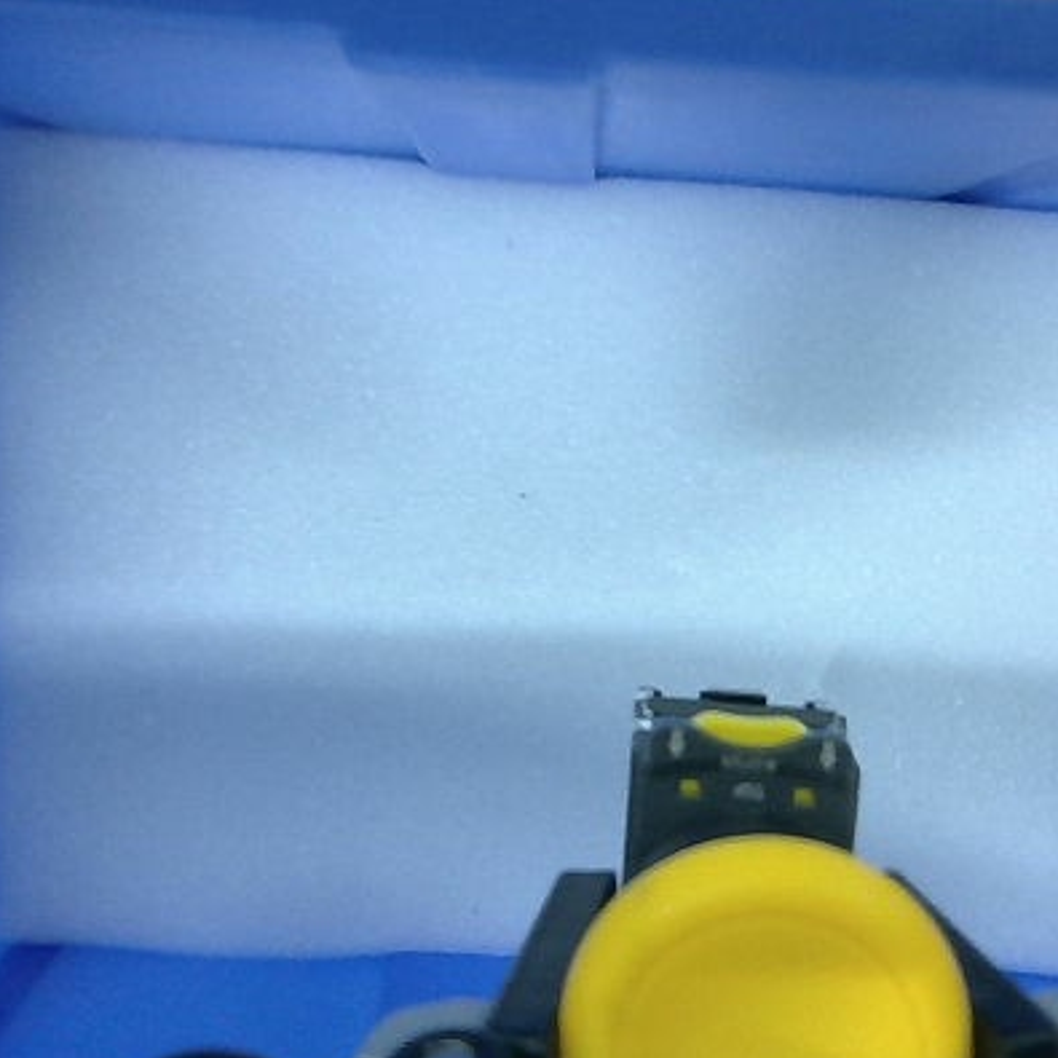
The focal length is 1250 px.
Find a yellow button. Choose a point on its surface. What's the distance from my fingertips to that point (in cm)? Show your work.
Where the fingertips would meet: pixel (729, 938), depth ≈ 16.0 cm
Yellow button: pixel (767, 987), depth ≈ 11.9 cm
Ahead = object depth - fingertip depth = 11.9 - 16.0 = -4.1 cm
Right of the fingertips ≈ 0.1 cm
Down from the fingertips ≈ -1.0 cm
Total distance = sqrt(ahead^2 + right^2 + down^2) = sqrt((-4.1)^2 + 0.1^2 + (-1.0)^2) = 4.2 cm
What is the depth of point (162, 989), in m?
0.26
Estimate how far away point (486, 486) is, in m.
0.26
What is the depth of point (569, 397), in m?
0.26
